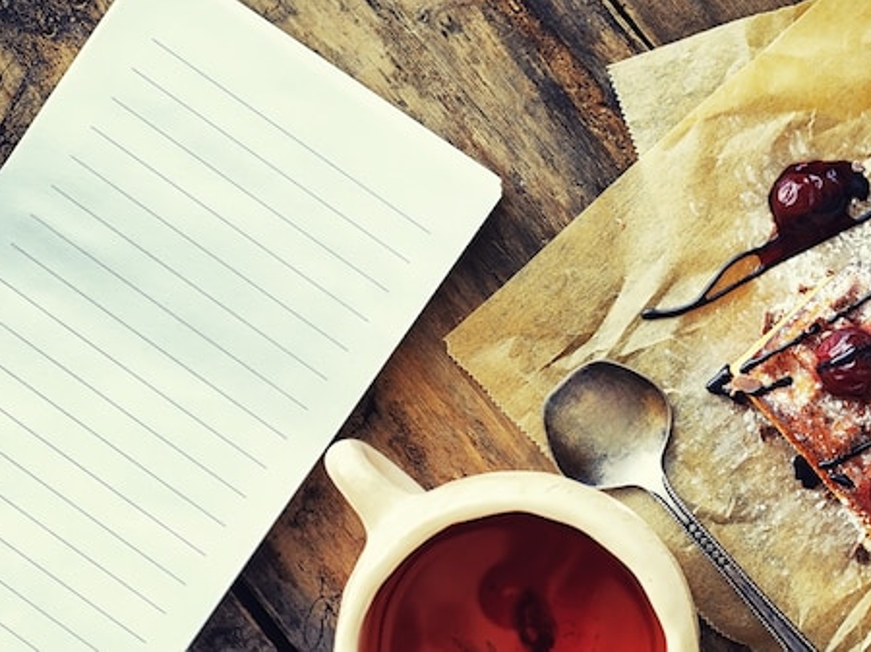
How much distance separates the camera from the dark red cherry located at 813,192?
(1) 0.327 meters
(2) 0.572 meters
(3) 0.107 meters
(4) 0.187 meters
(2)
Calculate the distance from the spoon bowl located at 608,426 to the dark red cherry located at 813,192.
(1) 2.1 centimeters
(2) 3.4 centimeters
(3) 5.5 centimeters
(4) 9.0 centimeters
(4)
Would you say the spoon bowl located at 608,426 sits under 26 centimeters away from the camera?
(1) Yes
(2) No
(2)
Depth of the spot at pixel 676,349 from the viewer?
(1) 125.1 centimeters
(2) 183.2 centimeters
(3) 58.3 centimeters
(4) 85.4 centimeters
(3)
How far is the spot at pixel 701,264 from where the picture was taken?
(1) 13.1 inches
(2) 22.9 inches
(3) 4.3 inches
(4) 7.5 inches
(2)
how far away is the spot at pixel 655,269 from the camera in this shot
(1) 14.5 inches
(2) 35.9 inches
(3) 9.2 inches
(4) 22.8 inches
(4)
